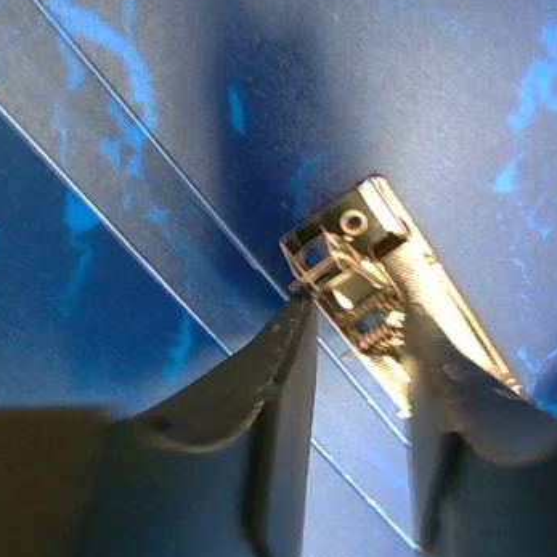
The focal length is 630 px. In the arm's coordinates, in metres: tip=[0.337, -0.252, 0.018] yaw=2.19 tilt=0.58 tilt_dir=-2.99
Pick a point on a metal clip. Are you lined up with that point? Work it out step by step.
Metal clip: pixel (358, 256)
Going straight down, the gripper lands at: (358, 312)
Offset right in the picture ≈ 0.000 m
Offset up in the picture ≈ 0.014 m
Picture right, in the arm's axes = (cos(yaw), sin(yaw)) = (cos(2.19), sin(2.19)) = (-0.580, 0.814)
Picture up, in the arm's axes = (-sin(yaw), cos(yaw)) = (-0.814, -0.580)
Move = offset right * picture right + offset up * picture up = 0.000 * (-0.580, 0.814) + 0.014 * (-0.814, -0.580) = (-0.011, -0.008) m
New position = tip + move = (0.337, -0.252) + (-0.011, -0.008) = (0.326, -0.260) m
Distance to move = sqrt((-0.011)^2 + (-0.008)^2) = 0.014 m
Lined up (within 0.02 m)? 0.014 < 0.02, so yes
